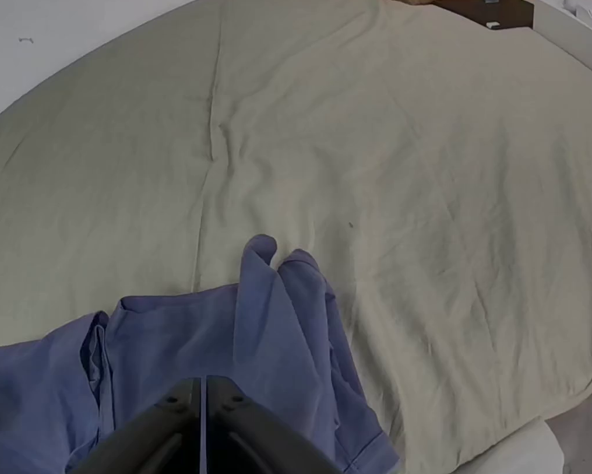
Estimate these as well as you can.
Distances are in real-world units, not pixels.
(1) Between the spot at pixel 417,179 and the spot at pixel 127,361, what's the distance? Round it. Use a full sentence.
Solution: A string stretched from the spot at pixel 417,179 to the spot at pixel 127,361 would measure 28 cm.
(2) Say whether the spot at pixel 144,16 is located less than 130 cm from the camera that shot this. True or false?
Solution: True.
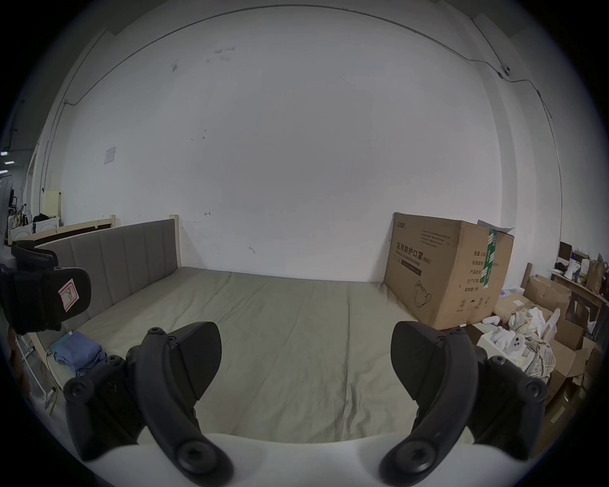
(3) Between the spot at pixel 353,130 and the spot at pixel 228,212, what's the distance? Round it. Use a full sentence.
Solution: A string stretched from the spot at pixel 353,130 to the spot at pixel 228,212 would measure 97 cm.
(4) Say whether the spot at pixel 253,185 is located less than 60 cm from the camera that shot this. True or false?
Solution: False.
